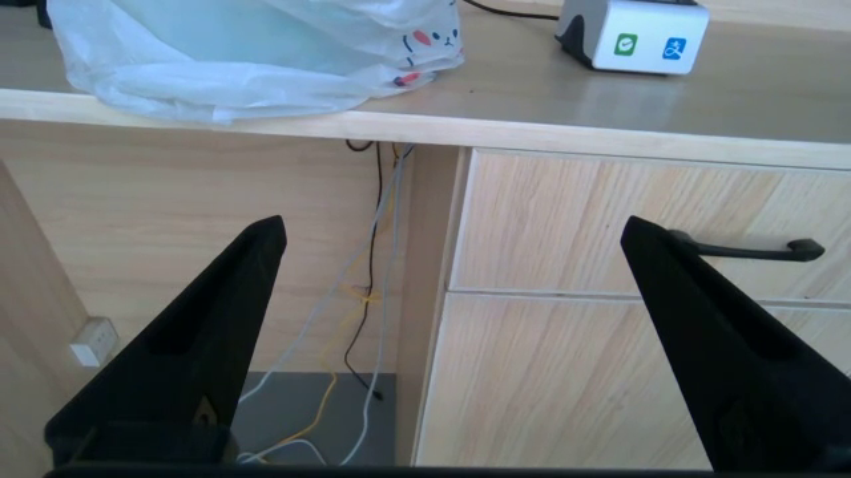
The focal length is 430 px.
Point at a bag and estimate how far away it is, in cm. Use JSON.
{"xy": [188, 60], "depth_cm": 24.0}
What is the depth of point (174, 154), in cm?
77.6
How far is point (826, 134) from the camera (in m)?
0.30
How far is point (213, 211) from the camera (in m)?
0.85
